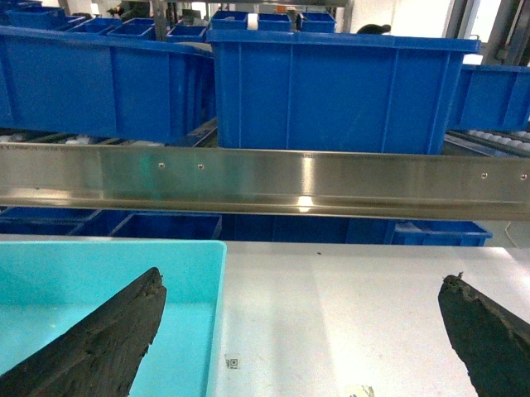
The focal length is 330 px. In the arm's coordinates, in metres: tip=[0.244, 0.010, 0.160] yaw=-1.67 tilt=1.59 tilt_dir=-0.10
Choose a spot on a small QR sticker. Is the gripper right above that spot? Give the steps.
Small QR sticker: at (233, 361)
Where the gripper would land: below the image
Offset right in the image ≈ -0.048 m
Offset up in the image ≈ 0.164 m
Image right, in the arm's axes = (cos(yaw), sin(yaw)) = (cos(-1.67), sin(-1.67)) = (-0.099, -0.995)
Image up, in the arm's axes = (-sin(yaw), cos(yaw)) = (0.995, -0.099)
Move = offset right × image right + offset up × image up = -0.048 × (-0.099, -0.995) + 0.164 × (0.995, -0.099) = (0.168, 0.032) m
New position = tip + move = (0.244, 0.010) + (0.168, 0.032) = (0.412, 0.042) m
Length of the move = √(0.168² + 0.032²) = 0.171 m
Lined up (within 0.02 m)? 0.171 ≥ 0.02, so no
